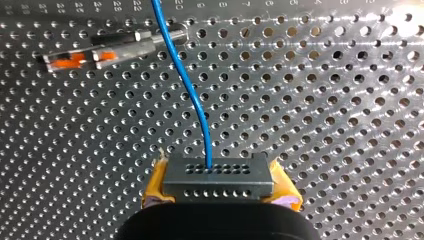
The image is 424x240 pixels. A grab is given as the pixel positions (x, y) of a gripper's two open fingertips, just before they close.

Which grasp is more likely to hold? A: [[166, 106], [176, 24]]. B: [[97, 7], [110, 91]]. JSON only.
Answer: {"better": "B", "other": "misses"}

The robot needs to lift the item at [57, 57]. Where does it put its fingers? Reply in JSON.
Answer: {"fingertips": [[98, 19], [109, 81]]}

